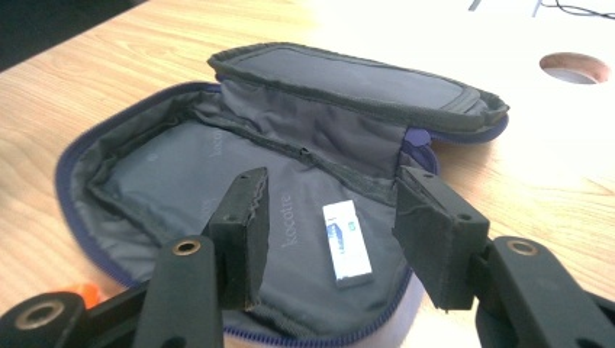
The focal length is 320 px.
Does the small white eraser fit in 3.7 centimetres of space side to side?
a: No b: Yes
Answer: b
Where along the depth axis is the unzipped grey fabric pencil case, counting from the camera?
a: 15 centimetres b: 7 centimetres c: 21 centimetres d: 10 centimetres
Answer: c
